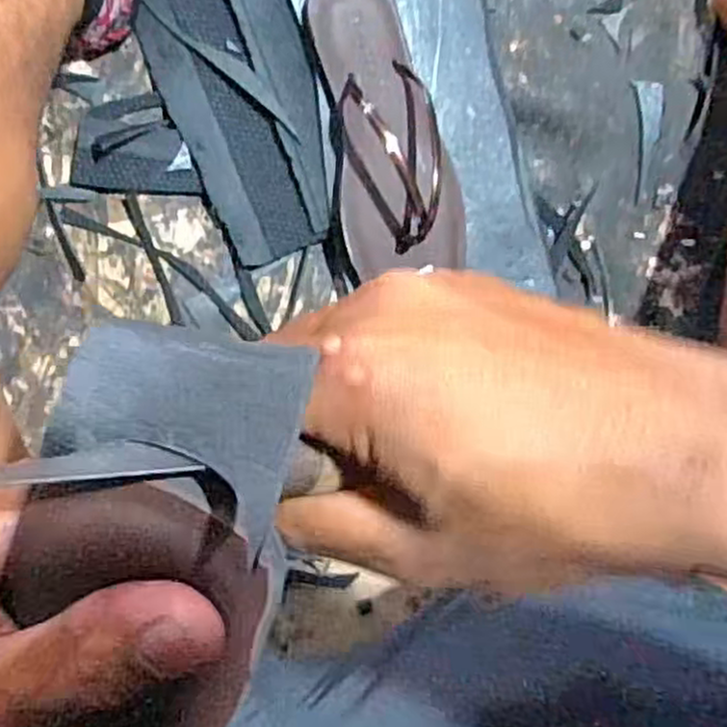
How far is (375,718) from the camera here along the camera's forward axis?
428 mm

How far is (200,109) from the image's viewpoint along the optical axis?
1.694 ft

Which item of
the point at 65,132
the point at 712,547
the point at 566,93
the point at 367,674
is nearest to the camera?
the point at 712,547

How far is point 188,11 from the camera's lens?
0.51 meters

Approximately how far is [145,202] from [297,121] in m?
0.12

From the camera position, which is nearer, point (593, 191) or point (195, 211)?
point (195, 211)

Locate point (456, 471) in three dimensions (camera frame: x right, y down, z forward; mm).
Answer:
(19, 23, 174)

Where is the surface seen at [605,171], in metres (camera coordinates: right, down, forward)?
(0.178, -0.148, 0.594)

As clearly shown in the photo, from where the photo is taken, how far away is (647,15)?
58.6 cm

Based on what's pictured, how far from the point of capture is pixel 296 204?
1.756 feet

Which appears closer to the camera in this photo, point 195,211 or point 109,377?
point 109,377

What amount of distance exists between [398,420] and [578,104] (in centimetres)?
48.5

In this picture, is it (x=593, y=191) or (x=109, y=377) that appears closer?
(x=109, y=377)

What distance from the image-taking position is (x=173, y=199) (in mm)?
527

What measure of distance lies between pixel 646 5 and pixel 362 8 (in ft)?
0.74

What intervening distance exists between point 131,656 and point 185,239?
1.324 feet

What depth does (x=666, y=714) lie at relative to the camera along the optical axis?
43.0 centimetres

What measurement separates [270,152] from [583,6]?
10.44 inches

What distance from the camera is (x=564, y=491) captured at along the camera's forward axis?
0.17 m

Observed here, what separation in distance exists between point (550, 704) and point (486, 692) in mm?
33

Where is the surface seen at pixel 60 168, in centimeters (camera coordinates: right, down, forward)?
(-21.9, -14.1, 50.2)

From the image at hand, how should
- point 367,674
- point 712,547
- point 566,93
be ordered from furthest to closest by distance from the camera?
point 566,93 → point 367,674 → point 712,547

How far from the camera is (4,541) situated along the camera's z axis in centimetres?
17.9
